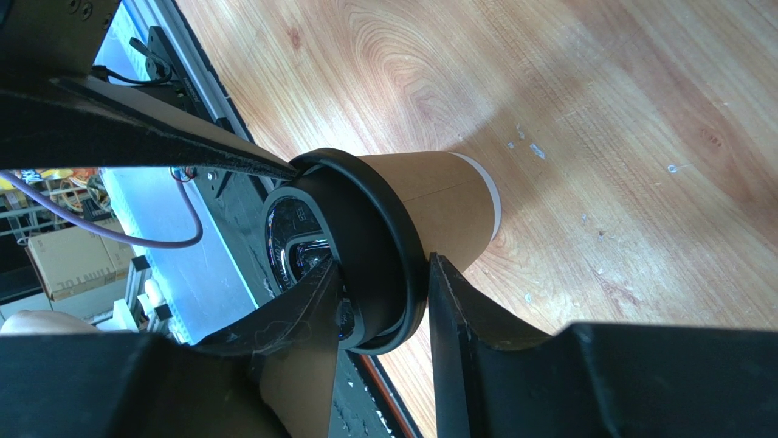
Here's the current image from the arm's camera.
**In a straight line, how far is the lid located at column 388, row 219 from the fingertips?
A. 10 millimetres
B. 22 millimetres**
B. 22 millimetres

